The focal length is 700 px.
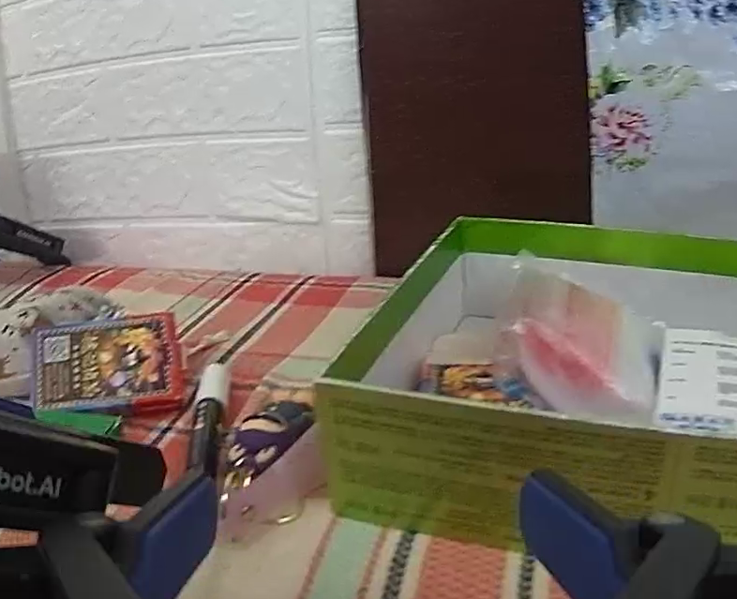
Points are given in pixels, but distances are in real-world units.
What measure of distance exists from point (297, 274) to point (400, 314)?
260 mm

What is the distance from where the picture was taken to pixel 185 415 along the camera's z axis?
1.189ft

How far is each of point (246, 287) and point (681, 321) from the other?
0.31 m

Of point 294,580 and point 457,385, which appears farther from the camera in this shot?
point 457,385

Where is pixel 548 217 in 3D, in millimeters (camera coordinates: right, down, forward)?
(128, -59, 483)

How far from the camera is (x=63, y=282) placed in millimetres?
561

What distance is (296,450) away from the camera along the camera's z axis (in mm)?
300

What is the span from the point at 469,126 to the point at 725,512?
337 millimetres

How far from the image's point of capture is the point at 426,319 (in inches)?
14.48

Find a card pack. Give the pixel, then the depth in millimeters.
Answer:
[107, 369], 362 millimeters

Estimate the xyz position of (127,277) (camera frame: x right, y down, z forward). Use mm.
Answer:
(-200, -19, 558)

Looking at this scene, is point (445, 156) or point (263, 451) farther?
point (445, 156)

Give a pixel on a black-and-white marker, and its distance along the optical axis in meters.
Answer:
[205,413], 0.333 meters

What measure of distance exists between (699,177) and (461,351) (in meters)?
0.23

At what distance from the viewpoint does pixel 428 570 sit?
24.4 cm

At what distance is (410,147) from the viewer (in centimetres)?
49.7

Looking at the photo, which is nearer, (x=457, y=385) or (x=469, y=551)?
(x=469, y=551)

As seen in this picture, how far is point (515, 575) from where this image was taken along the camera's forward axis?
23.8 cm

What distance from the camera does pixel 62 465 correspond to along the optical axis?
0.12m

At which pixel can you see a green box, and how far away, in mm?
(660, 474), 211 mm
